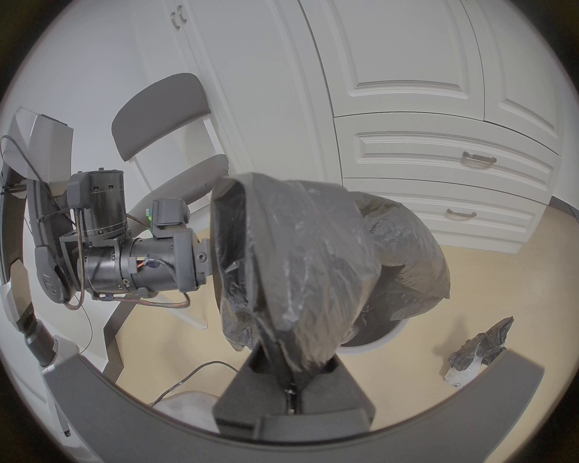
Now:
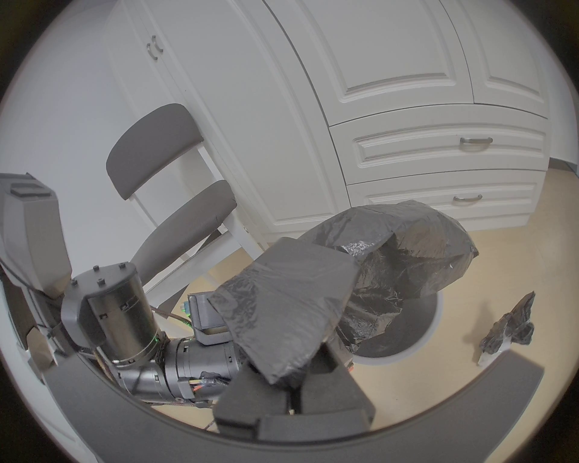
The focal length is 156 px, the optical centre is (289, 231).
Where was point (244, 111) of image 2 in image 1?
[254, 90]
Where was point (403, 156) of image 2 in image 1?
[402, 159]
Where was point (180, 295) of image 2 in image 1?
hidden
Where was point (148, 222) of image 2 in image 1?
[144, 186]
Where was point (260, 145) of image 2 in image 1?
[264, 125]
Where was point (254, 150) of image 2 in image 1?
[258, 130]
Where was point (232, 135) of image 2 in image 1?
[239, 112]
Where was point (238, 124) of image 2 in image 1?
[246, 102]
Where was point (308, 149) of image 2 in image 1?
[311, 136]
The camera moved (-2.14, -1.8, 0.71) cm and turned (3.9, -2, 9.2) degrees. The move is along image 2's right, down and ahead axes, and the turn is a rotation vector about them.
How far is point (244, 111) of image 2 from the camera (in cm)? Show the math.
Match in image 1: (254, 90)
Lens distortion: too large to triangulate
Depth ≈ 38.2 cm
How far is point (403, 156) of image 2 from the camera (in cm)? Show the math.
Match in image 1: (402, 159)
Lens distortion: too large to triangulate
Depth ≈ 33.2 cm
